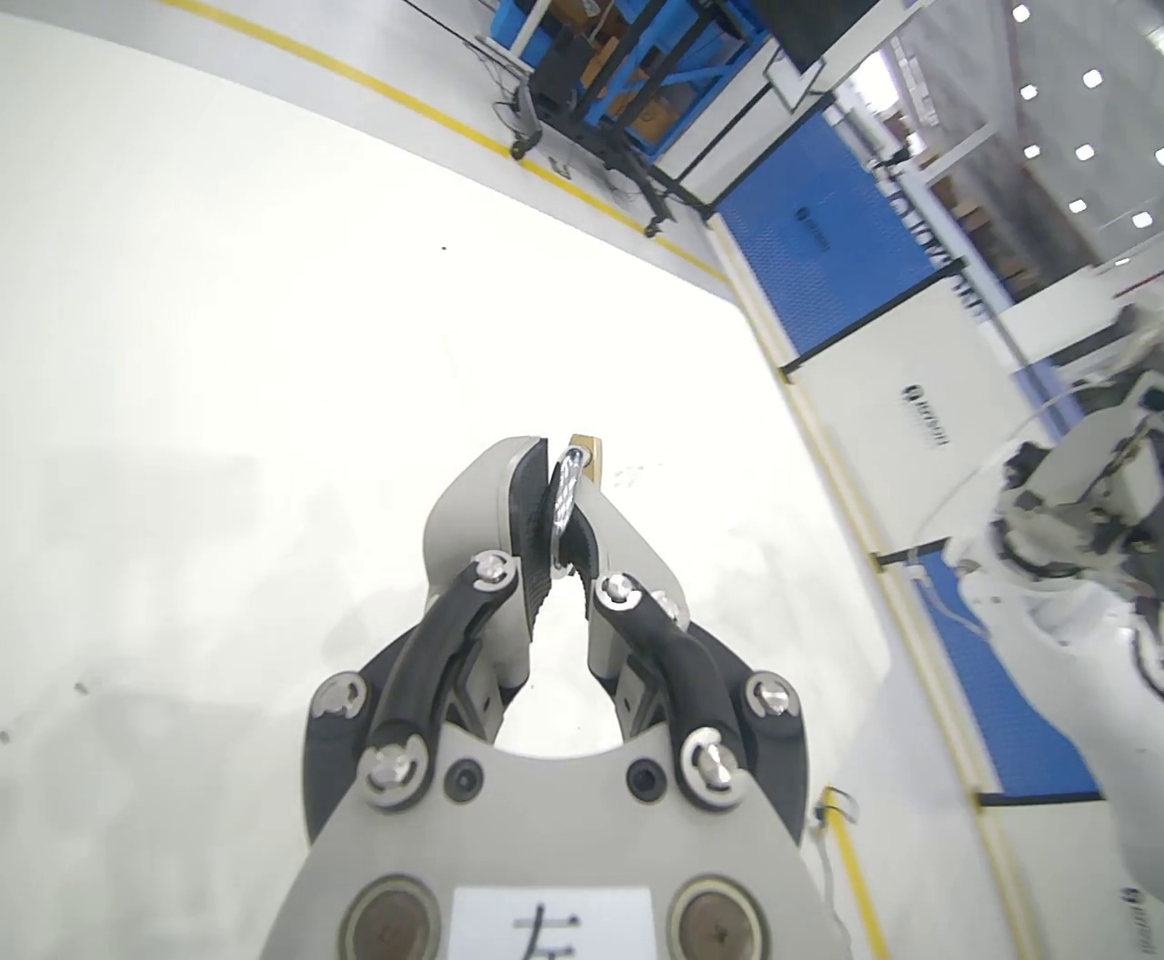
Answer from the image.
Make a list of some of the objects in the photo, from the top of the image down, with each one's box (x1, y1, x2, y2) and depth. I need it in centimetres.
cardboard box: [549, 0, 606, 33]; 233.4 cm
blue partition panel: [718, 114, 934, 354]; 295.0 cm
white partition panel: [793, 280, 1030, 554]; 262.3 cm

